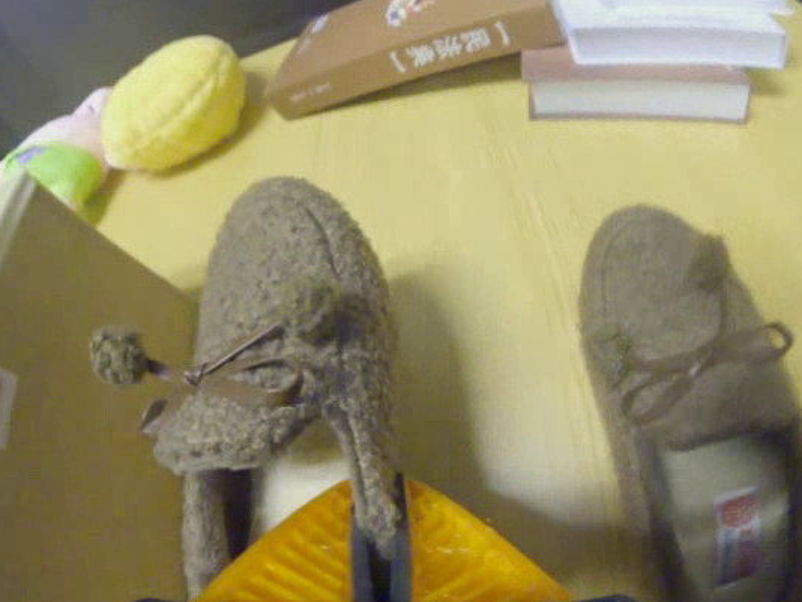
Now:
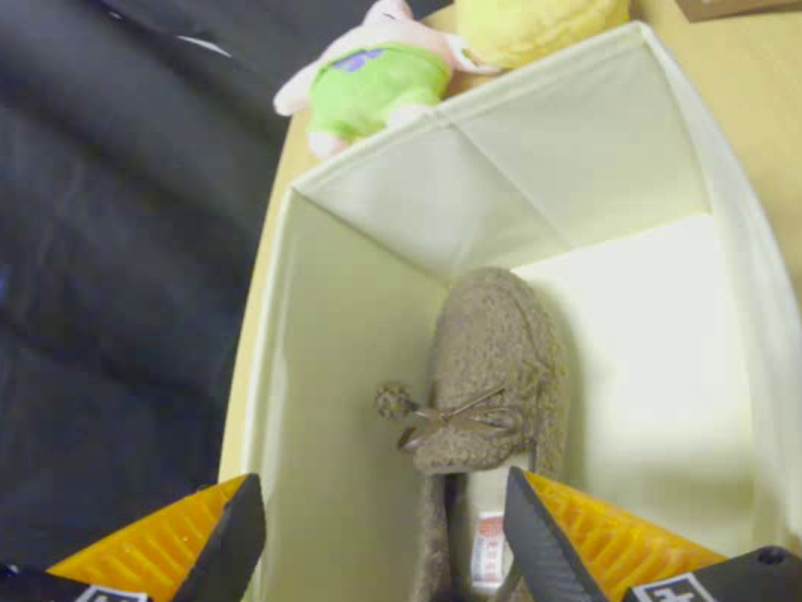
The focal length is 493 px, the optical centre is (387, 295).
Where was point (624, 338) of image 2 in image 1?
hidden
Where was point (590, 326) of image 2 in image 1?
hidden
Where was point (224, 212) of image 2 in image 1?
out of view
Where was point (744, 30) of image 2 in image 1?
[317, 127]
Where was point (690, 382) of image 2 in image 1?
hidden
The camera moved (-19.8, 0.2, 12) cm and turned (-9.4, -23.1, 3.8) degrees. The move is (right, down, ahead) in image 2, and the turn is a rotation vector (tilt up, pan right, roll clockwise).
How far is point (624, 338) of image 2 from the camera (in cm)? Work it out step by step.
In image 1: hidden, so can't triangulate
Depth ≈ 25.3 cm
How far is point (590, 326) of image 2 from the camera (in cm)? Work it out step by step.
In image 1: hidden, so can't triangulate
Depth ≈ 26.9 cm
